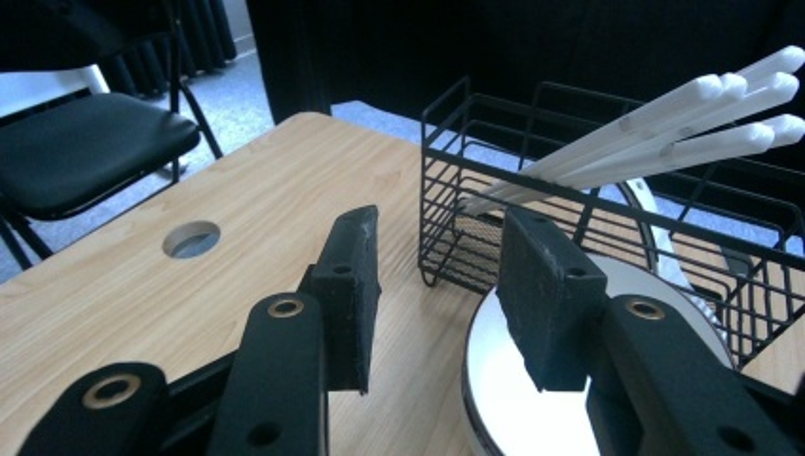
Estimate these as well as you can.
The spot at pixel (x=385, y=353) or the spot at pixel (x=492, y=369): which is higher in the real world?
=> The spot at pixel (x=492, y=369).
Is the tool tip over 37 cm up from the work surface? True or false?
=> False.
